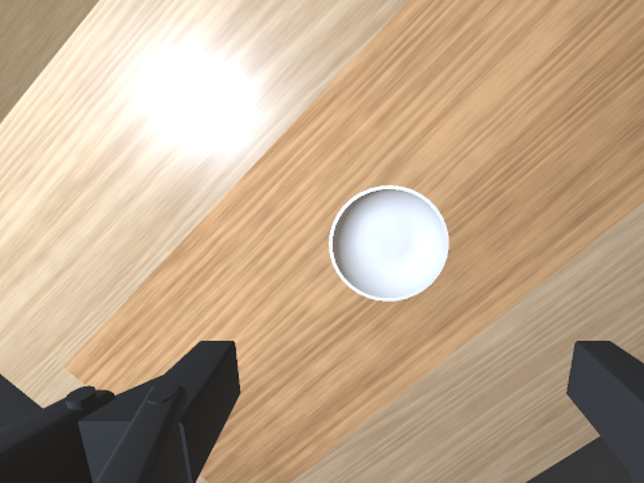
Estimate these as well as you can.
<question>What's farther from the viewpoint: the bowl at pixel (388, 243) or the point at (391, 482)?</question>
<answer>the point at (391, 482)</answer>
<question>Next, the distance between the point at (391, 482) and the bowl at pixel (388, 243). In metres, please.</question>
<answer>0.281 metres</answer>
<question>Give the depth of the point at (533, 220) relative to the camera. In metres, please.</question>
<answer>0.312 metres</answer>
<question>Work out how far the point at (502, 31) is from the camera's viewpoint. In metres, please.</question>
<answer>0.281 metres</answer>
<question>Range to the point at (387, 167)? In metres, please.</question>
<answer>0.320 metres</answer>
